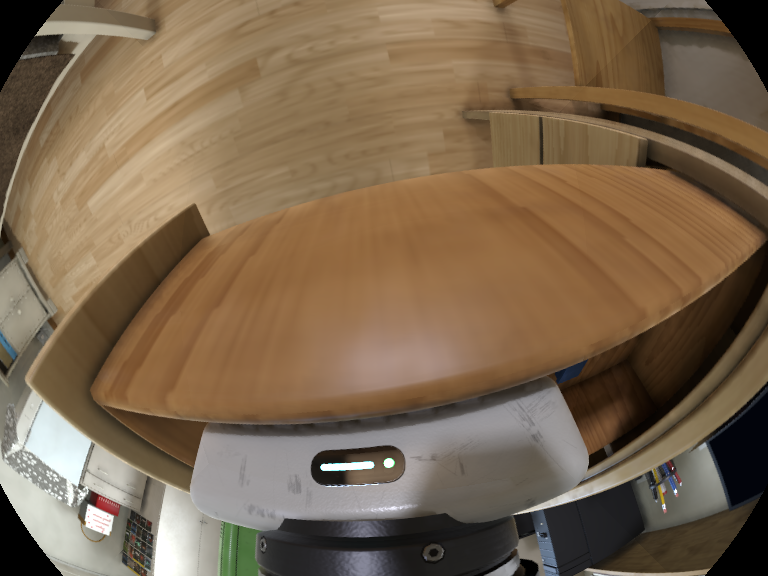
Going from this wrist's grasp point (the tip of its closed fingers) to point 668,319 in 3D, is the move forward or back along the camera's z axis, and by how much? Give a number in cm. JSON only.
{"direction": "forward", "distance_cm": 5.3}

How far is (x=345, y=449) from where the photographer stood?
0.04 meters

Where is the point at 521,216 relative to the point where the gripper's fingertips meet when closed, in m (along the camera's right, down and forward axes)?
(0.055, -0.006, -0.077)

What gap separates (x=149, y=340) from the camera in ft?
0.20

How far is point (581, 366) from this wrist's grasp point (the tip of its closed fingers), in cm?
28.8

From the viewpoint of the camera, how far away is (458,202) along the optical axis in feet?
0.30

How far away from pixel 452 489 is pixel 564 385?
0.38m

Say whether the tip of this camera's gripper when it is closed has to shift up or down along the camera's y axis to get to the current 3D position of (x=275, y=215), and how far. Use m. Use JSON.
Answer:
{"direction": "up", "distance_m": 0.022}

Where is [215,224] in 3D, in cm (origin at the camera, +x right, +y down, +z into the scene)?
(-53.2, -20.1, 68.5)

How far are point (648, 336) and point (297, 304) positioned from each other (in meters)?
0.48

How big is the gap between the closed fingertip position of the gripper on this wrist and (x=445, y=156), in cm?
61.5

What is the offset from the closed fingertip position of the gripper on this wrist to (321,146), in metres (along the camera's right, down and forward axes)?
(-0.153, -0.350, 0.442)

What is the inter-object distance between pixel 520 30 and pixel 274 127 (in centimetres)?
74.0

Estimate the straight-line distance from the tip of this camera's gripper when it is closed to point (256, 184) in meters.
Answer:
0.66

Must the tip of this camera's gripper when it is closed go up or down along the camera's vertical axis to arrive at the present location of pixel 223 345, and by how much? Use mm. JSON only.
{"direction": "down", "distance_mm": 32}

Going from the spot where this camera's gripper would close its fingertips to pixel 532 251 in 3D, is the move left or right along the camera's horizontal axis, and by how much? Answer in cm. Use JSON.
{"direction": "right", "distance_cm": 4.8}

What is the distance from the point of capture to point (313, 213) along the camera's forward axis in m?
0.12

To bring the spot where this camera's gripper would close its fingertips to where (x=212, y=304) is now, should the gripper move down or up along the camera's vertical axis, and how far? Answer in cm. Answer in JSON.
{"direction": "down", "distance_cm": 2.3}

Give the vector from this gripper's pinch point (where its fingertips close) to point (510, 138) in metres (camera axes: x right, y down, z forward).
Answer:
(0.225, -0.237, 0.203)

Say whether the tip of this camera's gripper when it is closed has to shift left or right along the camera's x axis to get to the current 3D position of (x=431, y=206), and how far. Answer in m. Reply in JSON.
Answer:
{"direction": "right", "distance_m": 0.027}
